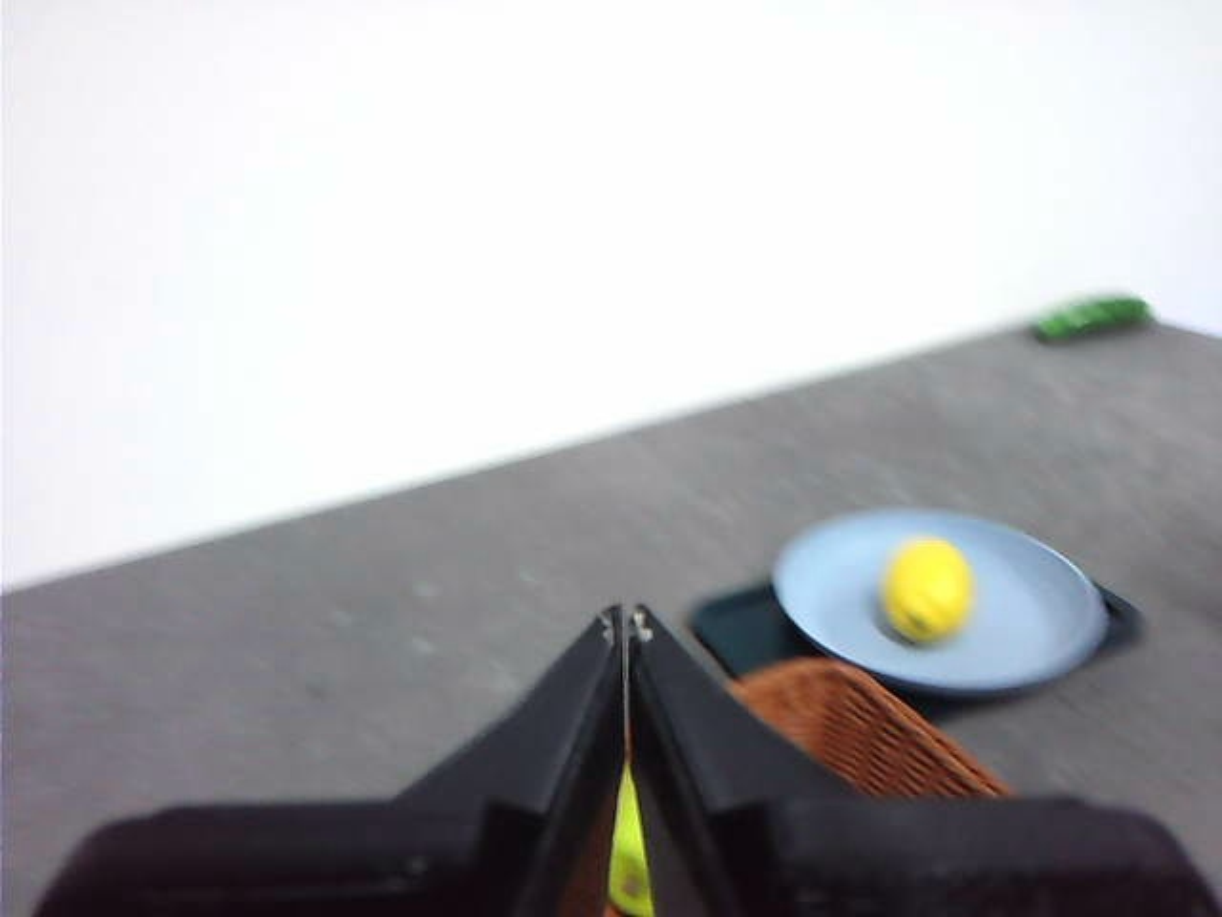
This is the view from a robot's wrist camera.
Q: To slip past the basket at x=825, y=705 without contact, should the gripper travel along the right or left part of the frame?
A: Left.
Q: To move the light-blue plate at x=1037, y=625 away from the middle of the image, do I slide it left or right?
A: Right.
